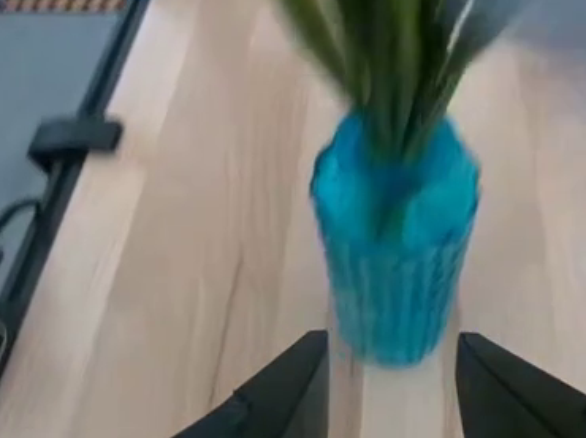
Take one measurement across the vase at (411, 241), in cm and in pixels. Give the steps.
Actual size ~ 4.6 cm
Edge pixels: (322, 237), (466, 245)
Apparent size = sqrt((466 - 322)**2 + (245 - 237)**2) = 144 px
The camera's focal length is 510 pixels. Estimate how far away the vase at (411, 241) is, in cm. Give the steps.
Depth = focal length * actual size / apparent size = 510 * 4.6 / 144 = 16.3 cm
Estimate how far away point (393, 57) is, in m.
0.116
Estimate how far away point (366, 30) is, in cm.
11.1
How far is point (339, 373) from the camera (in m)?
0.246
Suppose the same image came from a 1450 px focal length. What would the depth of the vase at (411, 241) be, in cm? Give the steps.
Depth = focal length * actual size / apparent size = 1450 * 4.6 / 144 = 46.3 cm
